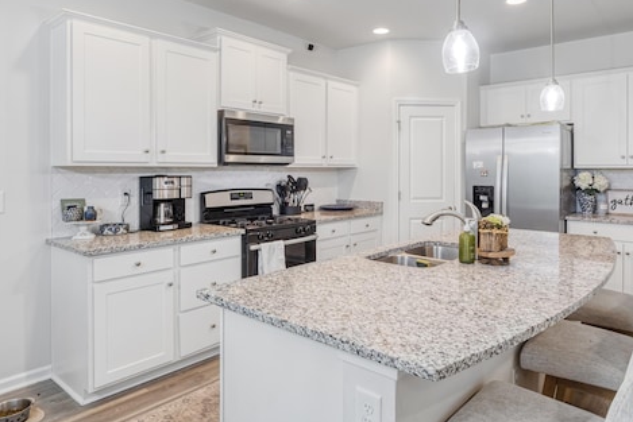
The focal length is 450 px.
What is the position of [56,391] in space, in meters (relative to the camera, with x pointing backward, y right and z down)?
(-2.84, -1.56, 1.08)

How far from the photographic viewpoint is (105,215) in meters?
3.15

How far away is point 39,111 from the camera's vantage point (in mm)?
2858

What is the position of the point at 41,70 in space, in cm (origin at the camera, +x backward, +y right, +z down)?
(-284, -173, -89)

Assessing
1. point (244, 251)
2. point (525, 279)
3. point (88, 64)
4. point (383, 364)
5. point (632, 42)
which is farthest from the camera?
point (632, 42)

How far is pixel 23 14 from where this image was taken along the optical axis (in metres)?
2.76

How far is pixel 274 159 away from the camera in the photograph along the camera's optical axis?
12.7ft

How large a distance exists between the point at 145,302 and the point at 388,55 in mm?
3312

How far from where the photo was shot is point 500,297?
5.03 feet

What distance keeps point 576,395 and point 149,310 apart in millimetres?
2630

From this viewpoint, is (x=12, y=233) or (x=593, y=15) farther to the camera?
(x=593, y=15)

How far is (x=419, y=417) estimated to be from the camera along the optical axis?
1235 millimetres

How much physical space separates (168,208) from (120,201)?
32cm

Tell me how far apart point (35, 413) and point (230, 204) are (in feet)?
6.18

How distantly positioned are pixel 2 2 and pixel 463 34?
2684mm

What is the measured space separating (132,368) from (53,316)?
0.66 m

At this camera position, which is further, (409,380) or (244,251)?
(244,251)

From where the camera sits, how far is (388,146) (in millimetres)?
4615

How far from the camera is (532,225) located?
4077mm

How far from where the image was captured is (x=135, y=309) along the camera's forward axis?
109 inches

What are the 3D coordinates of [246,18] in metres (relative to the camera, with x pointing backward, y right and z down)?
(-3.90, -0.62, -1.71)

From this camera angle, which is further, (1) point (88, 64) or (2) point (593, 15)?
(2) point (593, 15)

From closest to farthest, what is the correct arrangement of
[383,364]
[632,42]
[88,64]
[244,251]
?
[383,364]
[88,64]
[244,251]
[632,42]
